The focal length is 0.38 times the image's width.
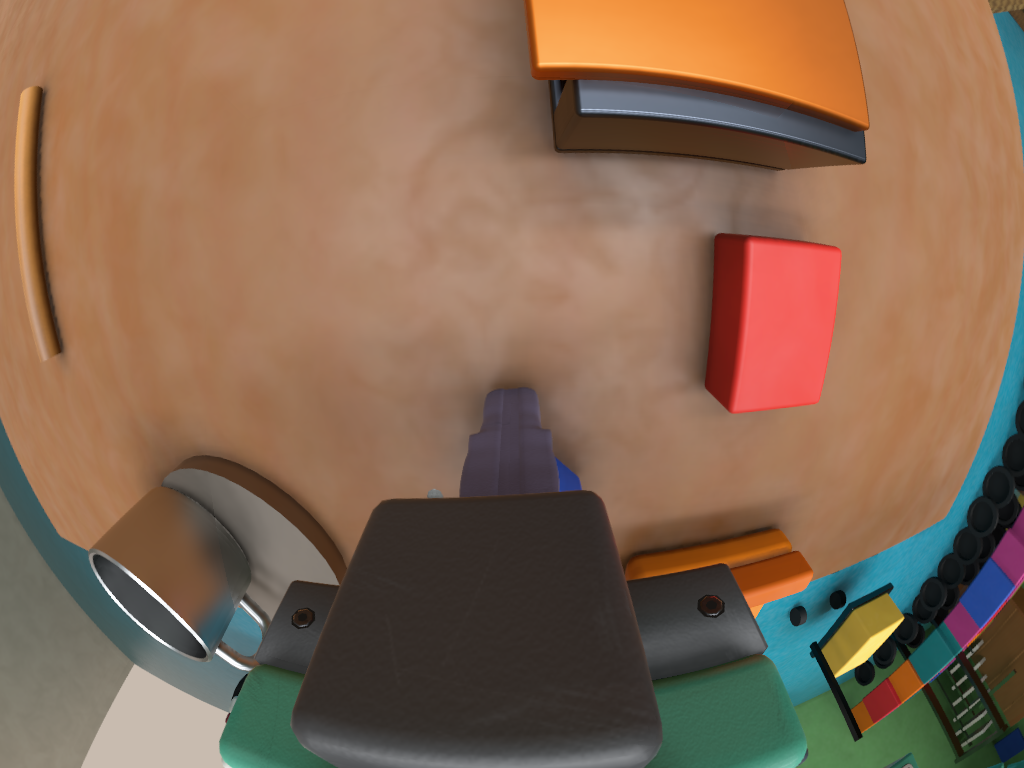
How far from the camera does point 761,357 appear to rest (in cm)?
12.9

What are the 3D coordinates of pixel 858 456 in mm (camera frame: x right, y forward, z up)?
(228, 184, -48)

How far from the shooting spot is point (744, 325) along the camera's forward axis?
0.411ft

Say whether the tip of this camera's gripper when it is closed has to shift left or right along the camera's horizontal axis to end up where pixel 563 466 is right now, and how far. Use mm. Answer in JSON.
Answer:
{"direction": "right", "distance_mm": 23}

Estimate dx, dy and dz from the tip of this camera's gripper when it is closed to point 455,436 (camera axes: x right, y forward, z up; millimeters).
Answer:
(-26, 6, -14)

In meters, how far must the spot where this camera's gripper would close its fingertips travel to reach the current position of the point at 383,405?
0.06

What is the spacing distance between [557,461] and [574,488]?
15mm

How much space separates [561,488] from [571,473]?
22mm

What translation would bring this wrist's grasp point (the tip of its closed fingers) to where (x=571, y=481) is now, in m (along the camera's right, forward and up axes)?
(0.026, 0.001, -0.034)

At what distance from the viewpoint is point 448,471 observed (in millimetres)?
182

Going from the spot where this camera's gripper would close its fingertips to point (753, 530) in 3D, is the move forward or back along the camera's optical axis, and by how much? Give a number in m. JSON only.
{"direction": "forward", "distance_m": 0.035}

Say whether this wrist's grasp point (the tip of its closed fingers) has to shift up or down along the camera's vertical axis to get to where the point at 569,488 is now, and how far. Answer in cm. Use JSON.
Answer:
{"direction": "down", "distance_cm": 3.5}

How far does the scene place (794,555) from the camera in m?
0.17

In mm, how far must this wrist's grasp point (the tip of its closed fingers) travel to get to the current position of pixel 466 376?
24

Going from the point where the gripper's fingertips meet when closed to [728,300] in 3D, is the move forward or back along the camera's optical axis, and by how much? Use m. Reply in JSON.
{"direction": "back", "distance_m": 0.036}

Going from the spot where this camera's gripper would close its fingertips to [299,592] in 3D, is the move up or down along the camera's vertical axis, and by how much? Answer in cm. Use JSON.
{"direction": "down", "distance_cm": 2.9}

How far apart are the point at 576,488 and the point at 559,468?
0.01 m

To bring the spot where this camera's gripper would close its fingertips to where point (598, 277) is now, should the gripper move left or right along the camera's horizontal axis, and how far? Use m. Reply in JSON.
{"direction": "right", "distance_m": 0.034}

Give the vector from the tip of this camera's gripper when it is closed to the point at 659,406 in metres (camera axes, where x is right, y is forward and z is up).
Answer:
(0.066, 0.000, -0.001)

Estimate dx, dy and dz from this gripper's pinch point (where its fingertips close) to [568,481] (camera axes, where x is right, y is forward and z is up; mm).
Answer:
(24, -2, -33)
